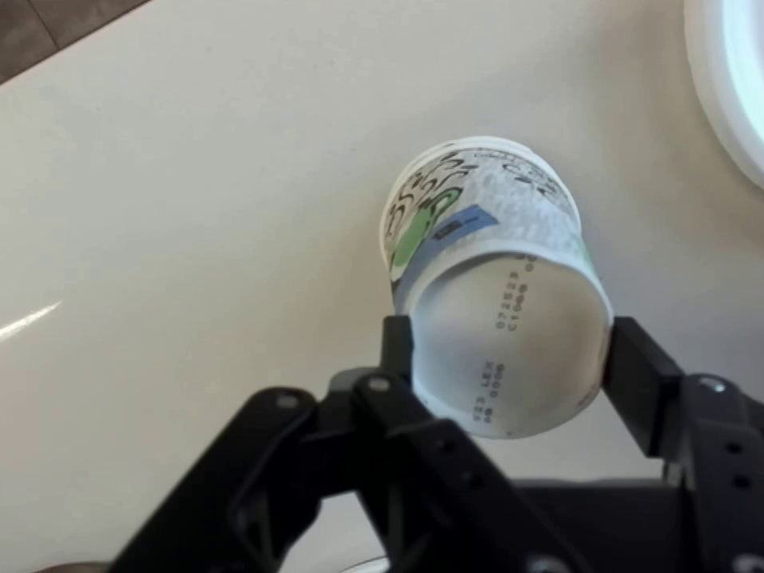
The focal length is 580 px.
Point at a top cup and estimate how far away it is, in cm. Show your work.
Position in the image: (500, 295)
Endpoints: (396, 310), (591, 264)
Span in pixels = √((591 − 396)² + (310 − 264)²) = 200 px
True span ≈ 5.5 cm
Depth = focal length × true span ÷ span in pixels = 580 × 5.5 ÷ 200 = 15.9 cm
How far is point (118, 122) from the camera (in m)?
0.281
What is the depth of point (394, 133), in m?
0.278
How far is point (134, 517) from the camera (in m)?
0.373
